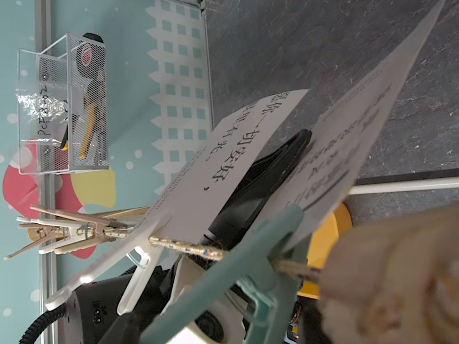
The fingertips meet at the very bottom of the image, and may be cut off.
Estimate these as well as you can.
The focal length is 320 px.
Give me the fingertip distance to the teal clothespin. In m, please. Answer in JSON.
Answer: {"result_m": 0.021}
